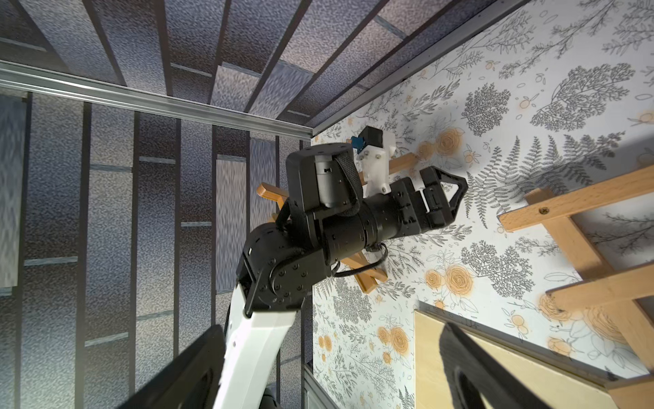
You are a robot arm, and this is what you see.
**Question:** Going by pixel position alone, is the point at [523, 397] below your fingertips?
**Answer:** Yes

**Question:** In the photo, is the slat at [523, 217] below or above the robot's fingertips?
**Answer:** Above

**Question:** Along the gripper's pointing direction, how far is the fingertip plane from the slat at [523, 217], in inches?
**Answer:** 6.0 in

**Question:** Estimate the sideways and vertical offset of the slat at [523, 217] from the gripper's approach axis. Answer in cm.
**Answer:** Right by 20.4 cm, down by 3.1 cm

